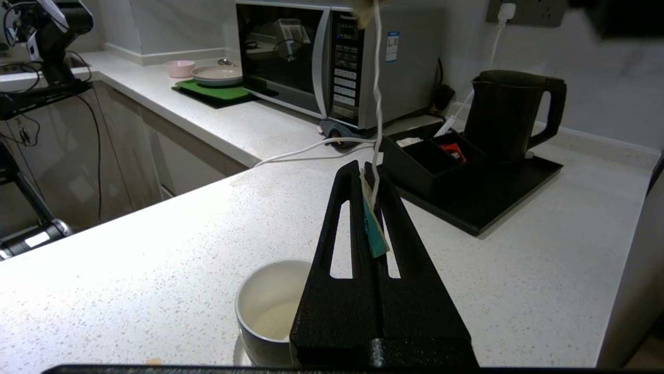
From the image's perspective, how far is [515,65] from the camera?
819 mm

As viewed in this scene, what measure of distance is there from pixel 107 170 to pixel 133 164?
9.9 cm

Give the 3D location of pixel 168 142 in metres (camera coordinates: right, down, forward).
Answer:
(-0.514, -0.146, 1.068)

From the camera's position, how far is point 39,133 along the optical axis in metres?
1.198

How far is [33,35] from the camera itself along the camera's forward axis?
1028 millimetres

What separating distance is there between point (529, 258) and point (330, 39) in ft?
1.849

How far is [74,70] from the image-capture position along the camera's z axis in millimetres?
1274

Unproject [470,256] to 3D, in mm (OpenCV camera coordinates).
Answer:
(195, 96, 477)

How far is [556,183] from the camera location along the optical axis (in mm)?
646

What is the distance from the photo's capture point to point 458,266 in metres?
0.460

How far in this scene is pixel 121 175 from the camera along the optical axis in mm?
1447

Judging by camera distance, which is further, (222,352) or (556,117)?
(556,117)

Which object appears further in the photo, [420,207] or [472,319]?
[420,207]

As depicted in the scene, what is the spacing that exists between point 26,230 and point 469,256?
132.5 cm

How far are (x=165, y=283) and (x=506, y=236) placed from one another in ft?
1.592

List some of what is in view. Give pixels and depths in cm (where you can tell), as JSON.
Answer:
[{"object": "teal paper tag", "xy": [375, 228]}, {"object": "kettle", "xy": [506, 117], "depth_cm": 61.6}, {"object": "black tray", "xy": [483, 200], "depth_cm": 57.6}]

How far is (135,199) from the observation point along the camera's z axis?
1509 millimetres

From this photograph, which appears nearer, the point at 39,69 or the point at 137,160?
the point at 39,69
